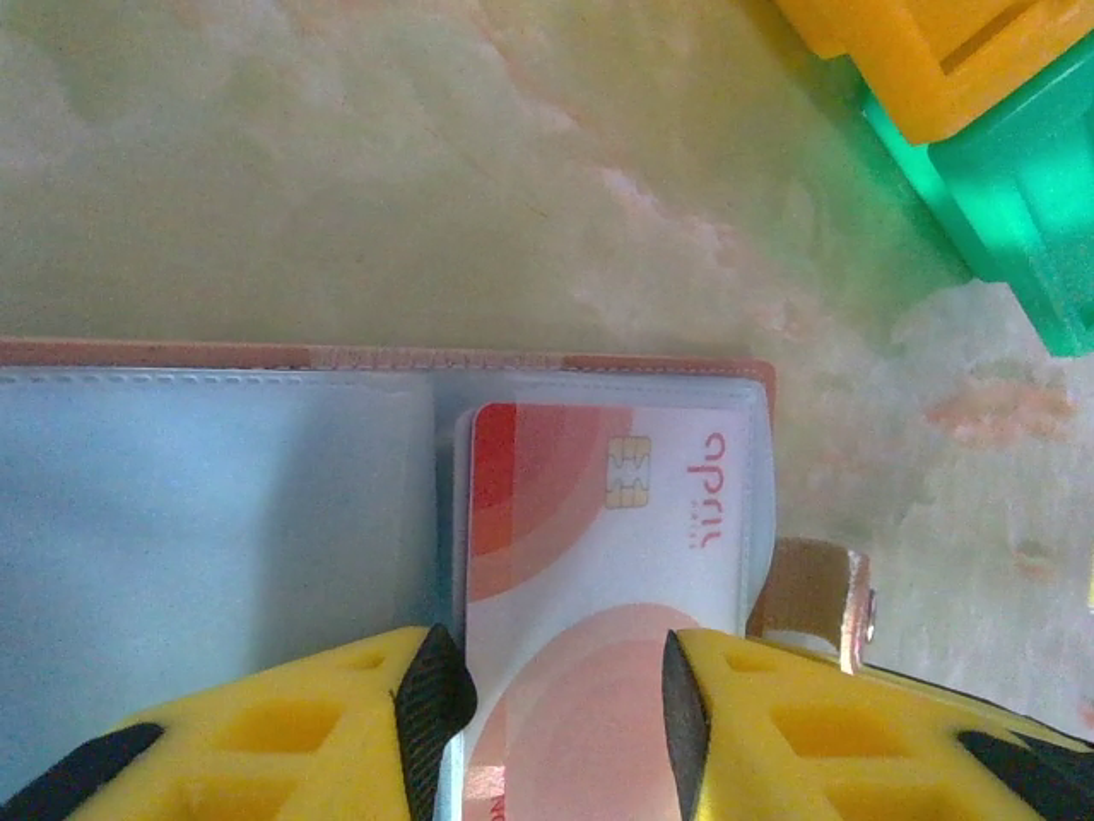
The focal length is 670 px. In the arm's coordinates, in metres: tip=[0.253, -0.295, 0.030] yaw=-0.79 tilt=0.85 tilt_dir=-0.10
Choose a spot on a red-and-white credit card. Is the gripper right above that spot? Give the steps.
Red-and-white credit card: pixel (599, 513)
Where the gripper would land: (546, 617)
Error right in the picture ≈ 0.010 m
Error up in the picture ≈ 0.014 m
Picture right, in the arm's axes = (cos(yaw), sin(yaw)) = (cos(-0.79), sin(-0.79)) = (0.704, -0.710)
Picture up, in the arm's axes = (-sin(yaw), cos(yaw)) = (0.710, 0.704)
Move = error right × picture right + error up × picture up = 0.010 × (0.704, -0.710) + 0.014 × (0.710, 0.704) = (0.017, 0.003) m
New position = tip + move = (0.253, -0.295) + (0.017, 0.003) = (0.270, -0.292) m
Length of the move = √(0.017² + 0.003²) = 0.017 m
Lined up (within 0.02 m)? 0.017 < 0.02, so yes
